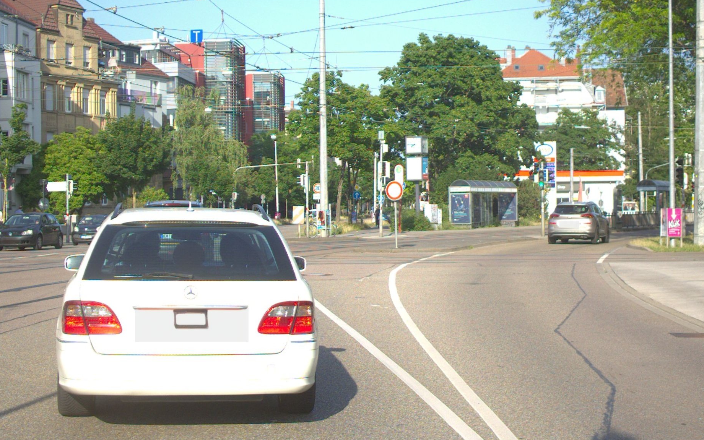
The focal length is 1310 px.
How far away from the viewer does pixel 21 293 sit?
21.9 m

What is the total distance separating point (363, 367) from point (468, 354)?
1552 millimetres

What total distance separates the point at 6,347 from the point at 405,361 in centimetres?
420

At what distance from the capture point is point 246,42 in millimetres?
31421

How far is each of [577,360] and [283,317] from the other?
5.65 meters

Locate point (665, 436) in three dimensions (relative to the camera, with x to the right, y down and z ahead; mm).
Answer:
(2086, 1434, 8732)

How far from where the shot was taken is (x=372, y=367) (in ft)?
40.4

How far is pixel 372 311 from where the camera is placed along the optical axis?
1862 centimetres

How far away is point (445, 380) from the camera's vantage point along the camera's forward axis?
37.3 feet

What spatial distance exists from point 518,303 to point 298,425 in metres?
11.7

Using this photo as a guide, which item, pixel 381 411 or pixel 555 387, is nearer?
pixel 381 411

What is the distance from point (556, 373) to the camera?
11.9m

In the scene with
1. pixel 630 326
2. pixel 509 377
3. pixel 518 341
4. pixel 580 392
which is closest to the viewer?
pixel 580 392

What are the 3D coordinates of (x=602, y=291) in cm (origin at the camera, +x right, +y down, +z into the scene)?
(430, 122, 2251)

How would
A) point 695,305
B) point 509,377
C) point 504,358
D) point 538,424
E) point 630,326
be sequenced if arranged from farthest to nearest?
point 695,305 → point 630,326 → point 504,358 → point 509,377 → point 538,424

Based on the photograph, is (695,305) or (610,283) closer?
(695,305)

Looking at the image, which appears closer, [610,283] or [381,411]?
[381,411]

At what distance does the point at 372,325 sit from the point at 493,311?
291 centimetres

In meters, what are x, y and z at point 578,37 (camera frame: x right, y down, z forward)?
(8.43, -6.73, 48.67)

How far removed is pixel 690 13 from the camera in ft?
155

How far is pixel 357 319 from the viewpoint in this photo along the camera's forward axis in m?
17.3

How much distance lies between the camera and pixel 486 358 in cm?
1308

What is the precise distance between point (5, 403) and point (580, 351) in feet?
20.6
